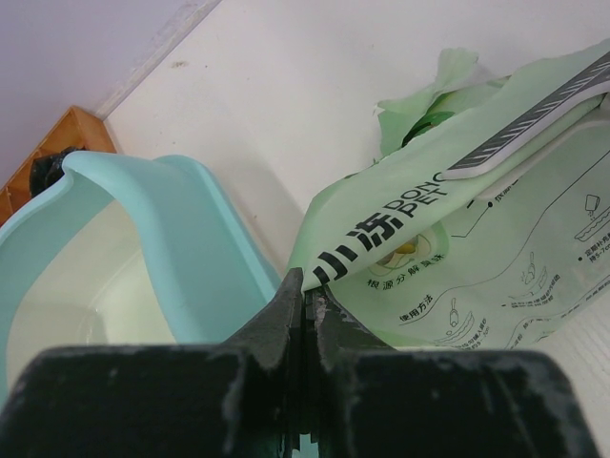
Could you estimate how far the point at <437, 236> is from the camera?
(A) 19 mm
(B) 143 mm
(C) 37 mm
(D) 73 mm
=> B
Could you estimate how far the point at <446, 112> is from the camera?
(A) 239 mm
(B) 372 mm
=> A
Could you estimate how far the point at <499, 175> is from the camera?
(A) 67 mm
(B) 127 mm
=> B
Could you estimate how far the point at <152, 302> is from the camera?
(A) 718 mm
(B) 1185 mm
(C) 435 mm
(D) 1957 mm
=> C
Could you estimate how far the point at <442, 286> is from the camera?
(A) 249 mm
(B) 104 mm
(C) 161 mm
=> C
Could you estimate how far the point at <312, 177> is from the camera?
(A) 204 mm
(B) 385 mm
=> B
